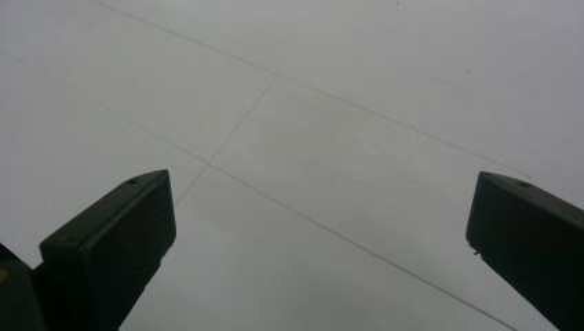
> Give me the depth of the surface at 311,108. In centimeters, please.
Roughly 22.4 centimeters.
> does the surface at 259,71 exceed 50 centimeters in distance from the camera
No.
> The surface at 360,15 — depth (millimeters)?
Roughly 270 millimeters.
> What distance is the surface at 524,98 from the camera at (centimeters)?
Roughly 21.8 centimeters.
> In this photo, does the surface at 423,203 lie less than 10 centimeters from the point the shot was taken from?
No.
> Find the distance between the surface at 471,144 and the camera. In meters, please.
Roughly 0.203 meters.
